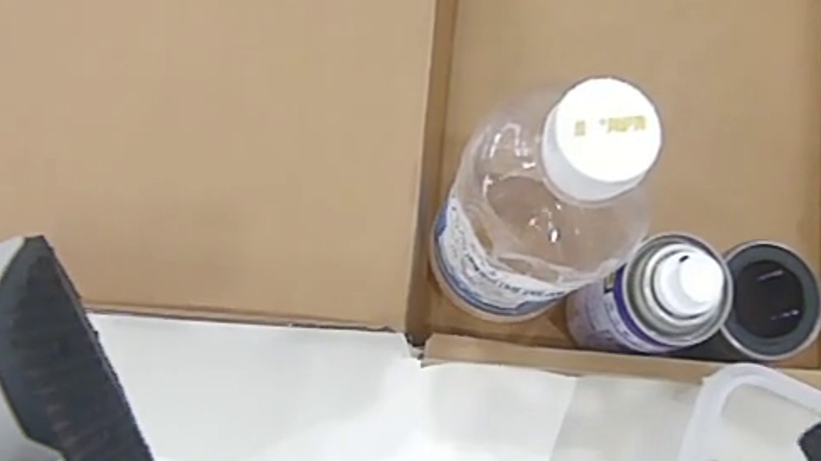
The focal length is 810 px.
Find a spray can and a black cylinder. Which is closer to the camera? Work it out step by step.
Spray can: at (658, 298), depth: about 29.5 cm
Black cylinder: at (768, 305), depth: about 34.1 cm
Depths: 29.5 < 34.1
Closer to the camera: spray can
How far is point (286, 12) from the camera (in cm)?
34.3
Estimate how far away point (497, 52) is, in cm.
40.7
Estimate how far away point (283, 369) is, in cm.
37.3
